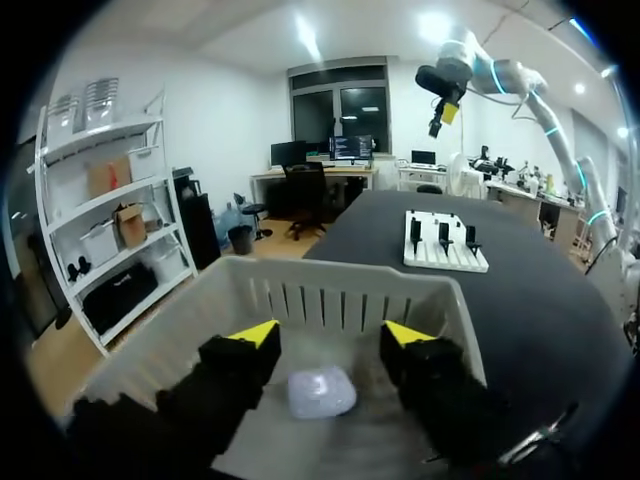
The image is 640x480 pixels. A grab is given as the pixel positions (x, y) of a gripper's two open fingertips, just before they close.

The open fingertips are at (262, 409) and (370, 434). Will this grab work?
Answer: No

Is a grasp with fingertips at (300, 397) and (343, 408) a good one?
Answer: No

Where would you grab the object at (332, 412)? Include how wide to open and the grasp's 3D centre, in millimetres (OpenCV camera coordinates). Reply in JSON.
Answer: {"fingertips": [[273, 388], [375, 413]], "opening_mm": 86, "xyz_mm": [-6, 124, 130]}

